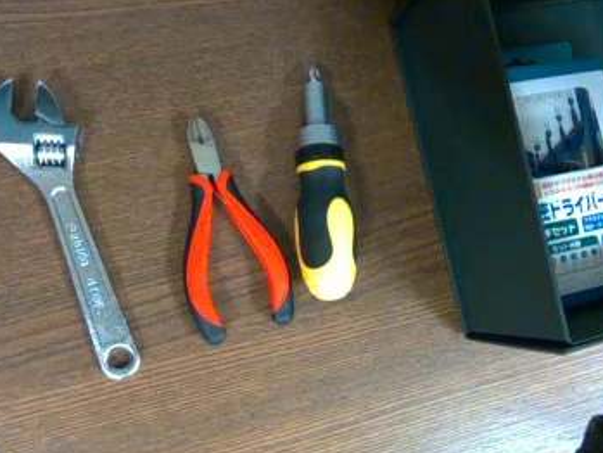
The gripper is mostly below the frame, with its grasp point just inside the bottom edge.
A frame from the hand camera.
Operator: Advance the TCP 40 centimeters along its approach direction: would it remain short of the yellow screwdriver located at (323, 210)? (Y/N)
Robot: N
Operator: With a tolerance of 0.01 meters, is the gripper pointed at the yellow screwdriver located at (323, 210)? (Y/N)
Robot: N
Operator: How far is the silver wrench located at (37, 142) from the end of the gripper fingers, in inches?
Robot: 8.7
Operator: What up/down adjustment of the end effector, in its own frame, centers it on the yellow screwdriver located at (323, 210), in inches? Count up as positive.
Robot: -1.1
